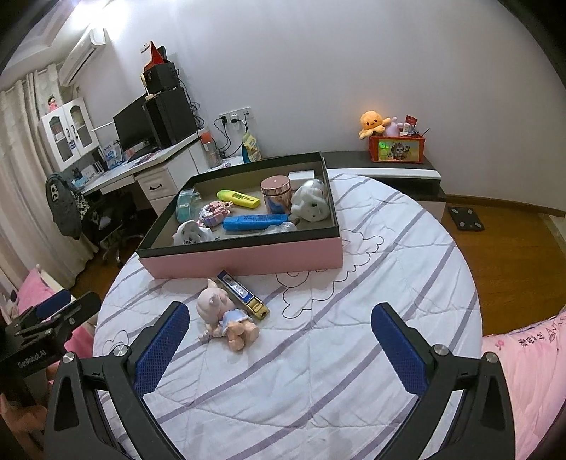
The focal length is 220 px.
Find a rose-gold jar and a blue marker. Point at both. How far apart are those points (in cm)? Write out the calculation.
Rose-gold jar: at (276, 194), depth: about 31.1 cm
Blue marker: at (255, 222), depth: about 31.8 cm
Gap in the image plane: about 5.0 cm
Depth gap = 31.8 - 31.1 = 0.7 cm
Straight-line distance = sqrt(gap in the image plane^2 + depth gap^2) = sqrt(5.0^2 + 0.7^2) = 5.0 cm
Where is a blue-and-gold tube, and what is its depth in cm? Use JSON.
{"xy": [242, 295], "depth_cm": 22.6}
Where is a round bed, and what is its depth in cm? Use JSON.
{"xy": [318, 354], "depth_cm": 17.4}
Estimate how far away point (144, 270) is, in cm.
31.7
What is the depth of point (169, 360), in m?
0.079
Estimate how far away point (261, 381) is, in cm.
16.5
